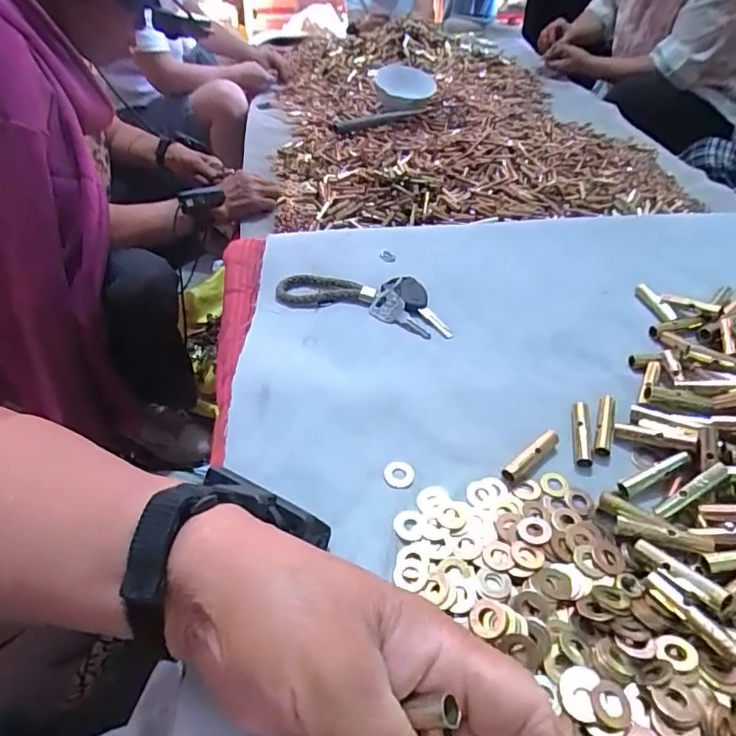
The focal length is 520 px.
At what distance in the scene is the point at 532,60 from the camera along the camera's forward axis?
1.65 metres

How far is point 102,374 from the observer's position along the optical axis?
2.607 feet

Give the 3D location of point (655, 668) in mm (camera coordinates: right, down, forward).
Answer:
(120, 126, 218)

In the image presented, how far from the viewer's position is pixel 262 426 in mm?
311

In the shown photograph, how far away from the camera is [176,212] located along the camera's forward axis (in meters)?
0.83

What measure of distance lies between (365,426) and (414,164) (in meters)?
0.78

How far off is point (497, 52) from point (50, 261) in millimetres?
1672

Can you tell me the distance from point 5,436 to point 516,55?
1.91m

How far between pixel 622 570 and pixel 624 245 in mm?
308

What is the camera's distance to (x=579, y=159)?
41.45 inches

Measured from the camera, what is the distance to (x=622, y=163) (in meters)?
1.07

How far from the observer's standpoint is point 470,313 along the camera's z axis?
40.1 cm

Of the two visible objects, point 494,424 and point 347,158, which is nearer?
point 494,424

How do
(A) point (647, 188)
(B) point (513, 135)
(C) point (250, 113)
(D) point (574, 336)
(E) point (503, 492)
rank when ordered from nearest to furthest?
(E) point (503, 492), (D) point (574, 336), (A) point (647, 188), (B) point (513, 135), (C) point (250, 113)

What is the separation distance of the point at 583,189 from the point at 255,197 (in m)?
0.56

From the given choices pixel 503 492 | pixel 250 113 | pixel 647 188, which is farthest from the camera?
pixel 250 113

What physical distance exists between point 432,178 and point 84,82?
0.54 meters

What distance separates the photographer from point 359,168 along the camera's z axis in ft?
3.26

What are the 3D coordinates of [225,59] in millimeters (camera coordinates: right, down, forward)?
(-388, -840, 1419)

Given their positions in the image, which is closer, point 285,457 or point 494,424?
point 285,457

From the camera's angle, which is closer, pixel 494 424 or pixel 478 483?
pixel 478 483

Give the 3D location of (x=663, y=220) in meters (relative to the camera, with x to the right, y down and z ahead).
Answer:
(0.279, -0.139, 0.490)

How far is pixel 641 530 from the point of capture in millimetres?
268
